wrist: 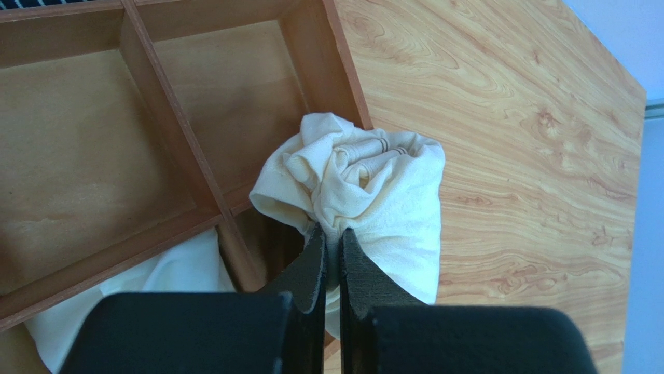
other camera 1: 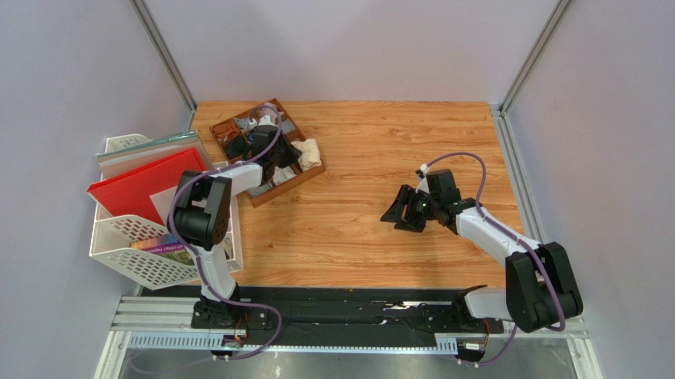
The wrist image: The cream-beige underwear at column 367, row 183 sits 13.4 cm from the camera.
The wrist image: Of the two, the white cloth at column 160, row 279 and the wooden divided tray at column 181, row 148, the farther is the wooden divided tray.
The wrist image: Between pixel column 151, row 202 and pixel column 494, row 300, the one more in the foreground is pixel column 151, row 202.
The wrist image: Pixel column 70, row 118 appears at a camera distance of 14.4 cm.
